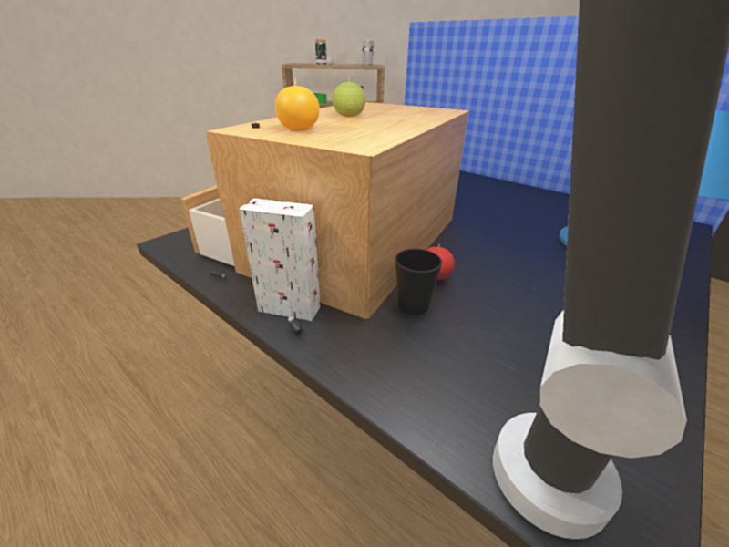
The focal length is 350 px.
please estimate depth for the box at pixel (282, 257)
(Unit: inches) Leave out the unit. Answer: 20.2
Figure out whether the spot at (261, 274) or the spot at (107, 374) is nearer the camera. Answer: spot at (261, 274)
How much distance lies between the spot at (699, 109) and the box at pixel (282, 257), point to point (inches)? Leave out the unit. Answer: 17.6
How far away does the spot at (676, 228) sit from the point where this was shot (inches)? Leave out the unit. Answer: 7.7
